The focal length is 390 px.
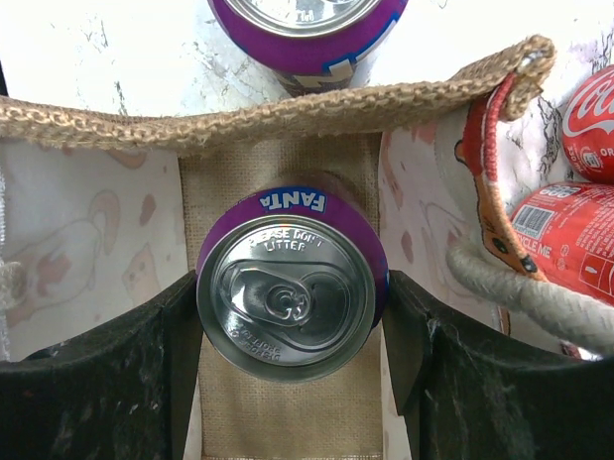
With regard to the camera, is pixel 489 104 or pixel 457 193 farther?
pixel 457 193

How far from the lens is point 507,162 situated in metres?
0.216

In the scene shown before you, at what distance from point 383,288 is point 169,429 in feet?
0.235

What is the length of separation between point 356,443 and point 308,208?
199 millimetres

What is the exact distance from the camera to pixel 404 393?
0.363 ft

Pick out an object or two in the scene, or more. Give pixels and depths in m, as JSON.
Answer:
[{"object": "purple Fanta can", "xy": [287, 292], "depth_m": 0.117}]

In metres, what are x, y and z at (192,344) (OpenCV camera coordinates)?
(-0.035, 0.035, 0.121)

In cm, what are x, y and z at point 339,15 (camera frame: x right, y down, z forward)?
(0.9, -5.8, 10.4)

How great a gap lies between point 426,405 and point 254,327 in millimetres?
55

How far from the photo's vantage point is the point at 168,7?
0.697 ft

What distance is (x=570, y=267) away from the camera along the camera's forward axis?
0.154m

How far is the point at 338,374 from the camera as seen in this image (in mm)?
244

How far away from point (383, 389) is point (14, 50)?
0.969 feet

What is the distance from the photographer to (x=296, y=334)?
121mm

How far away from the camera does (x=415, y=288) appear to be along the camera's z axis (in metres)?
0.117

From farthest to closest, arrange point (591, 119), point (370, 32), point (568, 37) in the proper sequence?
point (568, 37) > point (591, 119) > point (370, 32)

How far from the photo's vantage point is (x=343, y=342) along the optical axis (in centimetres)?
12.1

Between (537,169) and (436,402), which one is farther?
(537,169)
